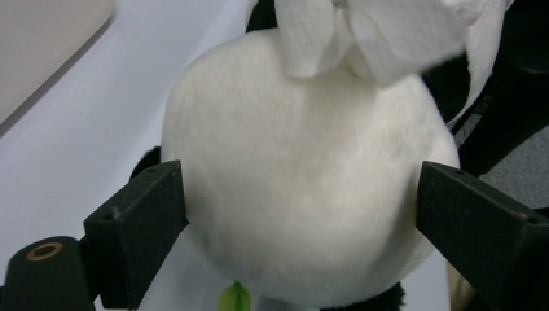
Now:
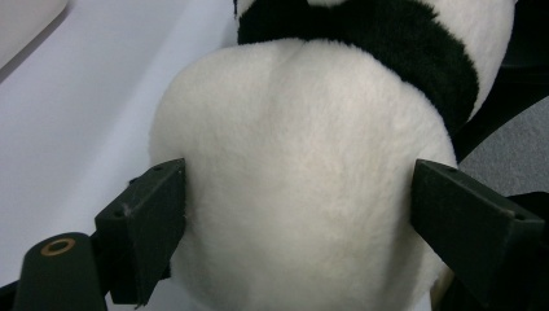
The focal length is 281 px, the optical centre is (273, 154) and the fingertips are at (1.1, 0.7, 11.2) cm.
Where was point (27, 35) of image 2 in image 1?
[76, 44]
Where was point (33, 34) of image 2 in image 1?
[80, 43]
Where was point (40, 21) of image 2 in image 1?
[87, 31]
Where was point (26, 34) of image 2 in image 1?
[75, 43]
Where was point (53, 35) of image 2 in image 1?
[97, 43]
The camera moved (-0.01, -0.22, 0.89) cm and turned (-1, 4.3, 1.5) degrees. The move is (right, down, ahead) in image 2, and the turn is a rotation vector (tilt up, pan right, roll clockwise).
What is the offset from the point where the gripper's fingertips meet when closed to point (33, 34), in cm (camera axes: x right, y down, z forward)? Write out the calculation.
Same point in image 1: (80, 43)
Lens distortion: small, but the shift is too small to rely on once the turn is undone
Depth by eye ≈ 20.4 cm
Right of the camera ≈ -17.6 cm
Down from the camera ≈ -8.8 cm
From the fingertips = (right, down, depth) − fingertips = (-17.6, -8.8, 20.4) − (1.1, 0.7, 11.2) = (-18.7, -9.5, 9.2) cm
Between the fingers? no
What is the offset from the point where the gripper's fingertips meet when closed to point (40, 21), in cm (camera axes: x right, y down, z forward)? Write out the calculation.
Same point in image 1: (87, 31)
Lens distortion: small, but the shift is too small to rely on once the turn is undone
Depth by eye ≈ 20.7 cm
Right of the camera ≈ -17.3 cm
Down from the camera ≈ -9.9 cm
From the fingertips = (right, down, depth) − fingertips = (-17.3, -9.9, 20.7) − (1.1, 0.7, 11.2) = (-18.4, -10.6, 9.5) cm
Between the fingers? no
